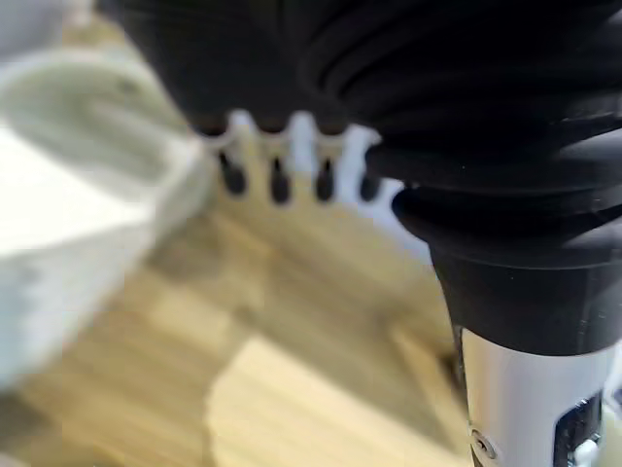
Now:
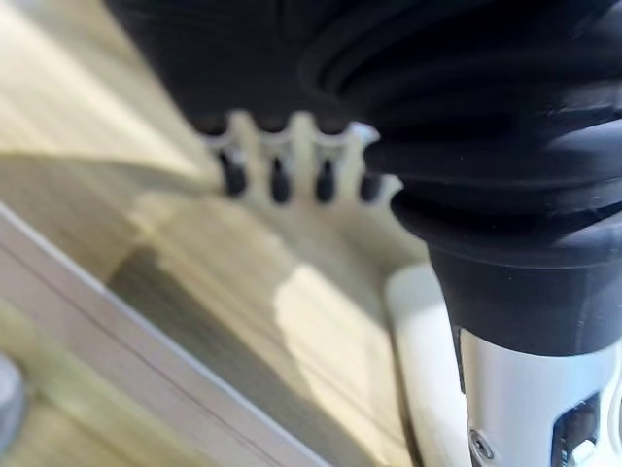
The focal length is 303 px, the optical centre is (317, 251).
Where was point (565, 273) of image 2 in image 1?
on the gripper
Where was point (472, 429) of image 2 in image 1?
on the gripper
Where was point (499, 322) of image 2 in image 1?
on the gripper
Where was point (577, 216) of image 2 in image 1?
on the gripper
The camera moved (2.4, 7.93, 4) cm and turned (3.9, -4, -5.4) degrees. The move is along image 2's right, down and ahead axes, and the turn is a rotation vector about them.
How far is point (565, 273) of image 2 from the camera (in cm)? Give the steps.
Match in image 1: it moves with the camera, so can't triangulate
Estimated depth ≈ 7.0 cm
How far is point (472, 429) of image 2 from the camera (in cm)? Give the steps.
Match in image 1: it moves with the camera, so can't triangulate
Estimated depth ≈ 11.3 cm
